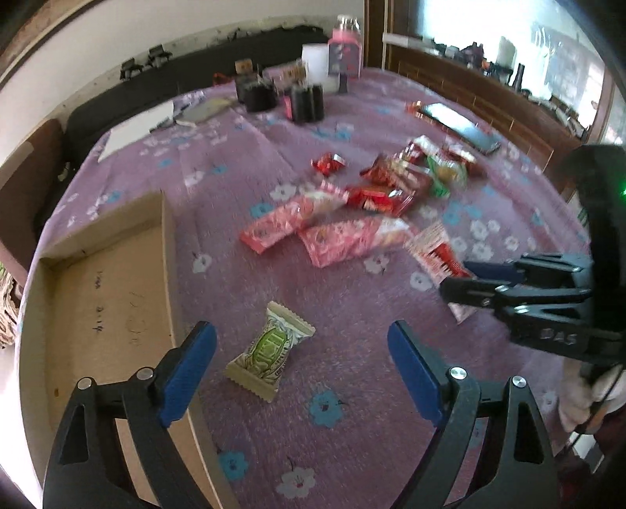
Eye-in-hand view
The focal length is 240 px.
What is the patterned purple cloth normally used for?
Covering a table
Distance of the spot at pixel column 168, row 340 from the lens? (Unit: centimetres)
15
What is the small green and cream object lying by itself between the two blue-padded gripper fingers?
It is a small wrapped sweet or snack.
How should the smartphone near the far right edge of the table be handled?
It should be gripped gently by its edges, without pressing hard on the screen.
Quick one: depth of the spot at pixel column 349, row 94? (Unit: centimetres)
39
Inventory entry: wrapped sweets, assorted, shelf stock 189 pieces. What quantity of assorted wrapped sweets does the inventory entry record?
189 pieces
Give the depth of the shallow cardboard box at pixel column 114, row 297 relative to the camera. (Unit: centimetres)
17
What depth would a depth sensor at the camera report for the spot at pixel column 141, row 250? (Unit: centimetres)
19
